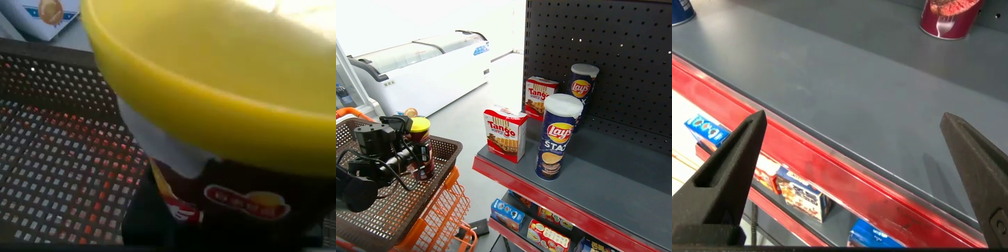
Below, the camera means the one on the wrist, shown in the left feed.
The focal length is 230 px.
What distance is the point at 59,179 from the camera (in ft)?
0.853

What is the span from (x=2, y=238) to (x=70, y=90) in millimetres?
162

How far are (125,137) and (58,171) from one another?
0.081 meters

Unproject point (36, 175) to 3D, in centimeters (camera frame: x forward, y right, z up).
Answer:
(26.6, -14.5, -5.5)

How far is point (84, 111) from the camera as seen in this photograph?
11.32 inches

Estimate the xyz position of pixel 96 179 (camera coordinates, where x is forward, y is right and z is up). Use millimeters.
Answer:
(254, -77, -58)

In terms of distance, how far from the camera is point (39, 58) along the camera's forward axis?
0.249m

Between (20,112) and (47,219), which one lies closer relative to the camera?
(47,219)

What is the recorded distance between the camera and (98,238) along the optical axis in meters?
0.224

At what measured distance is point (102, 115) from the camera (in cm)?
28.2

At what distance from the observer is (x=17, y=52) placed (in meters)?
0.256

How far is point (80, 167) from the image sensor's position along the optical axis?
0.866ft

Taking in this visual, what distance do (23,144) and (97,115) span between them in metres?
0.094

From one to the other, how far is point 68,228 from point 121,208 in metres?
0.054

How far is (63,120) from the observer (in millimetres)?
295

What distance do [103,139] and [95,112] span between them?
1.30 inches

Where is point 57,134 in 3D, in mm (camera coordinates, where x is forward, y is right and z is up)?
(288, -131, -11)

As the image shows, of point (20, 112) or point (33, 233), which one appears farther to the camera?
point (20, 112)

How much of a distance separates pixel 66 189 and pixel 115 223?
2.65 inches

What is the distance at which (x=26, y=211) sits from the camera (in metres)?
0.247
